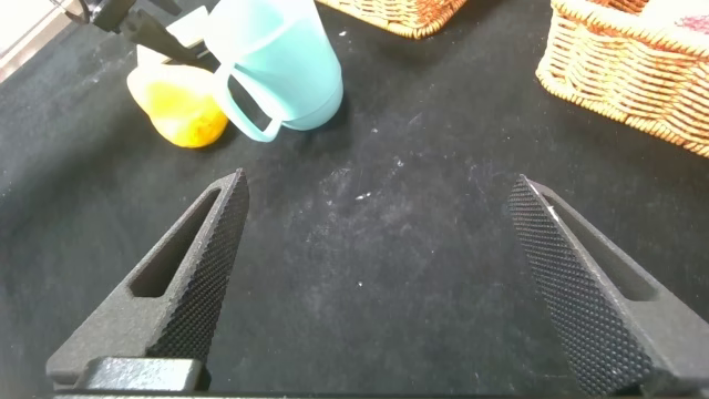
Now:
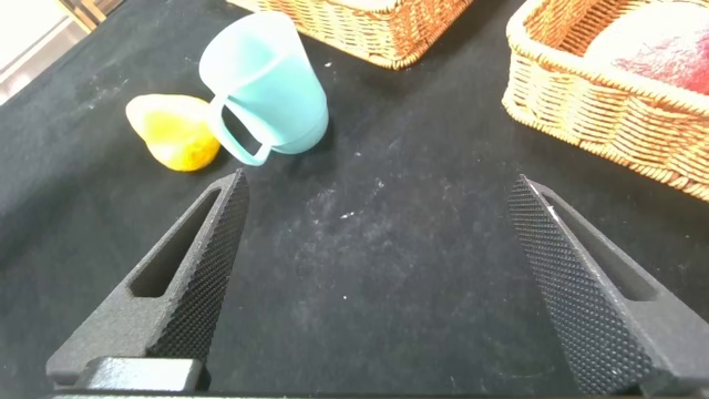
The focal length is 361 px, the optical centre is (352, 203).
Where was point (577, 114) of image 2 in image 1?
[627, 85]
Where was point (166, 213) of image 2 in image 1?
[172, 192]
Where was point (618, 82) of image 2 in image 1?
[687, 45]
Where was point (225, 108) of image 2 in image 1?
[231, 77]
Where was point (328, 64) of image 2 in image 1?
[343, 33]
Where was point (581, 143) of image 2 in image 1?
[627, 119]
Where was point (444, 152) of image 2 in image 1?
[470, 128]
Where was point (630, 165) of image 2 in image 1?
[686, 144]
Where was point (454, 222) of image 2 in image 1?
[481, 205]
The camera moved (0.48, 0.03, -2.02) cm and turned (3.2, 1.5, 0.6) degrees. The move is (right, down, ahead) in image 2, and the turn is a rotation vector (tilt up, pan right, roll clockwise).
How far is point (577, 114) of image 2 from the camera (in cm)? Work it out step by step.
In image 1: (627, 85)
Lens distortion: small
Corrected for the turn = (627, 85) rotated by (-3.2, -1.5, -0.6) degrees = (607, 106)
Disparity in x = 607 - 577 = 30 px
Pixels from centre = 607 - 352 = 255 px
Depth = (focal length * move right - pixels from centre * move ahead) / disparity = (361 * 0.48 - 255 * (-2.02)) / 30 = (173.28 - (-515.1)) / 30 = 688.38 / 30 = 22.9 cm
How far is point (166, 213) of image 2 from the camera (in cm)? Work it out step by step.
In image 1: (172, 192)
Lens distortion: small
Corrected for the turn = (172, 192) rotated by (-3.2, -1.5, -0.6) degrees = (160, 214)
Disparity in x = 160 - 166 = -6 px, too small to triangulate
Depth by eye: about 34.8 cm
